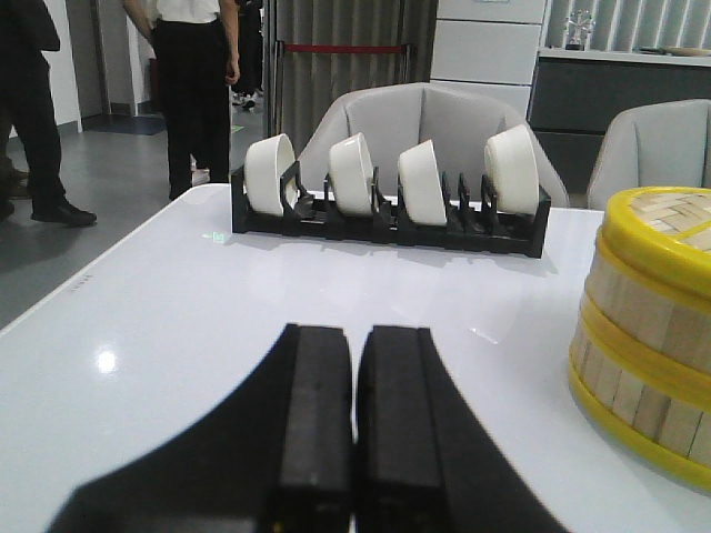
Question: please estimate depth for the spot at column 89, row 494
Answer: Approximately 6.2 cm.

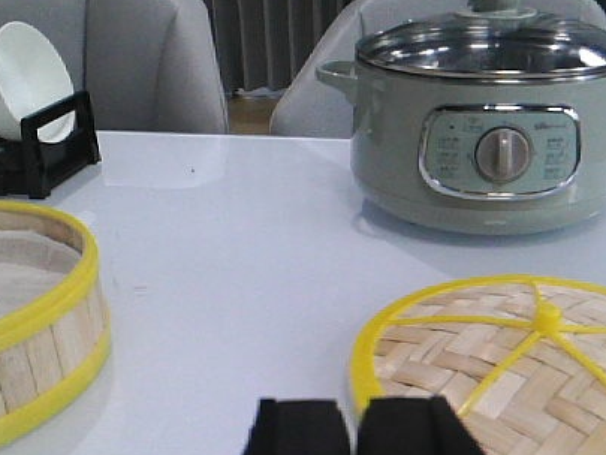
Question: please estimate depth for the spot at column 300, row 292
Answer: Approximately 54.3 cm.

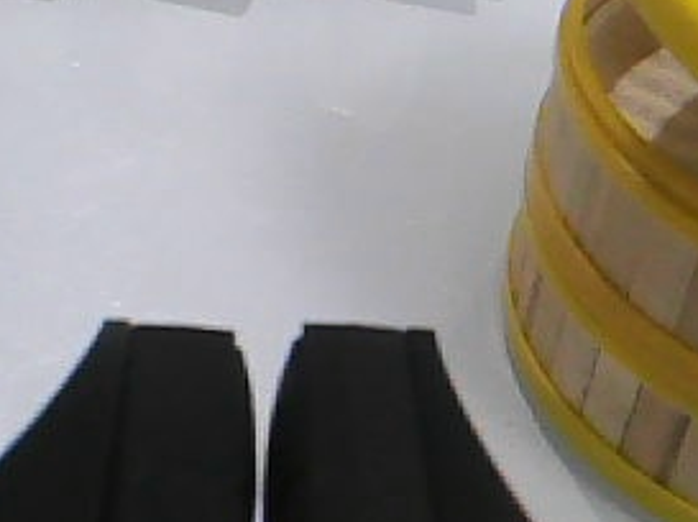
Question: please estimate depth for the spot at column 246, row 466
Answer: Approximately 9.6 cm.

